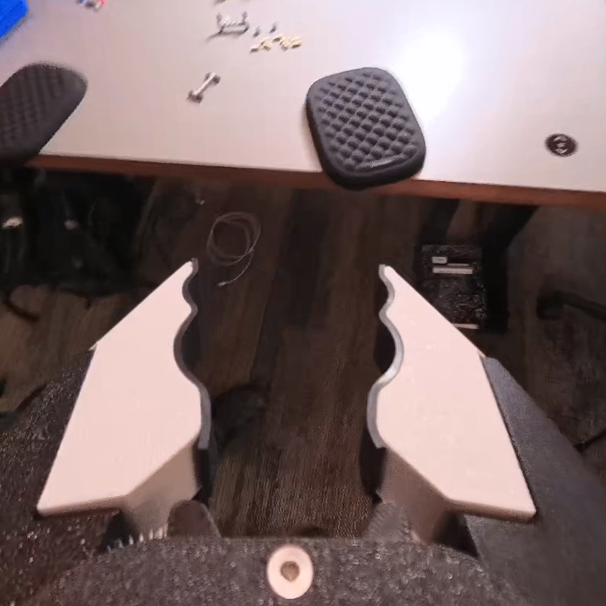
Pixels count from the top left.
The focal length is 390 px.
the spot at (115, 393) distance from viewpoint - 7.9cm.
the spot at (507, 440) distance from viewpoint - 7.2cm.
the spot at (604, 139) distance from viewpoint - 45.2cm.
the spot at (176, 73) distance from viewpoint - 56.4cm.
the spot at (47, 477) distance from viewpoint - 6.3cm.
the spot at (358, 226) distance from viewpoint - 127.8cm.
